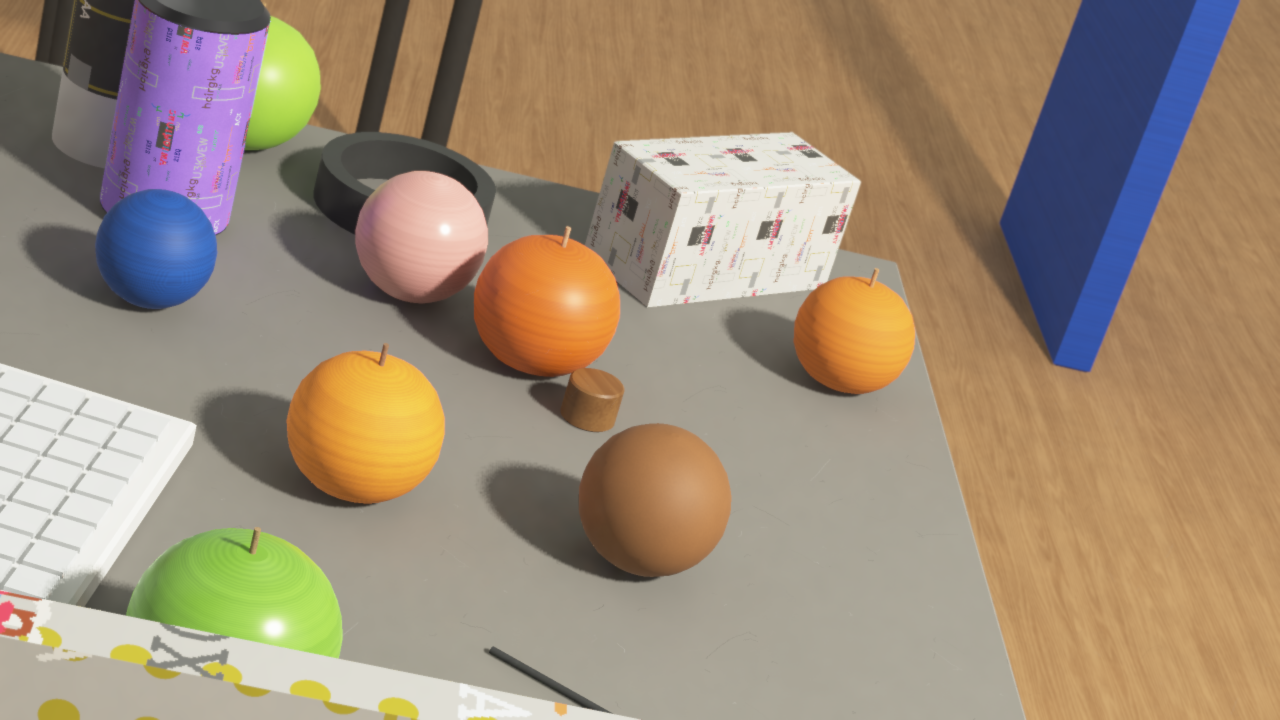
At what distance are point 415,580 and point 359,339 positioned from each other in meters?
0.203

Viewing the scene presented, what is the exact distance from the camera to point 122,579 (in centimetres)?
93.7

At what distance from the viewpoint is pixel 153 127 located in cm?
116.4

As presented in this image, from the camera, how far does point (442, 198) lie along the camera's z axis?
117.6cm

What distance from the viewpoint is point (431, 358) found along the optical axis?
3.817 ft

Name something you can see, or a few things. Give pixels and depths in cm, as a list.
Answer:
- ball (421, 237): 116.8 cm
- cylinder (592, 400): 113.2 cm

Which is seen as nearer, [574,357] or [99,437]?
[99,437]

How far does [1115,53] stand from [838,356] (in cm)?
180.0

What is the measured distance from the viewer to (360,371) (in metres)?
1.006

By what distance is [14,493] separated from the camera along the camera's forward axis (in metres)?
0.944

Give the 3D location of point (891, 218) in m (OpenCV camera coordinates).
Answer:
(0.335, -0.189, 3.165)

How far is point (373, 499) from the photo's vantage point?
1014mm

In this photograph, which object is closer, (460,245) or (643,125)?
(460,245)

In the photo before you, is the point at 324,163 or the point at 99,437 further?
the point at 324,163

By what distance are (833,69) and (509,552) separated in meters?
2.679

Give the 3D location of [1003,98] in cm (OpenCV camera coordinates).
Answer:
(57.1, -41.1, 372.6)

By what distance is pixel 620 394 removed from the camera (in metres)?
1.139

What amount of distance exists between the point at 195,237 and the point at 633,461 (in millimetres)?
249
